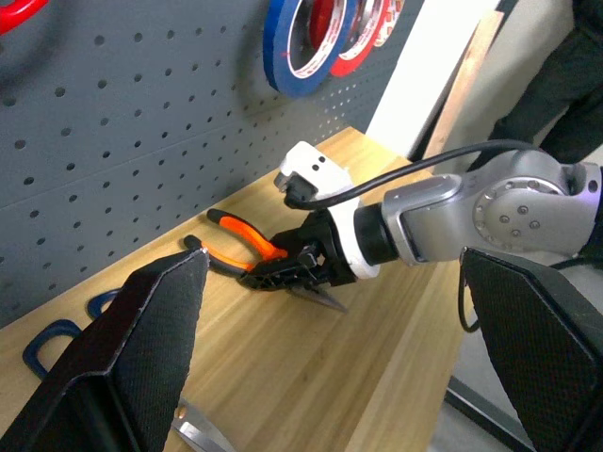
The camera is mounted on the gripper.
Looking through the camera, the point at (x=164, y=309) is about 3.0 in away.
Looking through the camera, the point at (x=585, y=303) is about 2.7 in away.
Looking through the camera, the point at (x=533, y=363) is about 2.8 in away.
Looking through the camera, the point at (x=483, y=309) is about 3.7 in away.
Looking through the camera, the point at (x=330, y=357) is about 11.5 in away.
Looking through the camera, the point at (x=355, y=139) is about 23.1 in away.
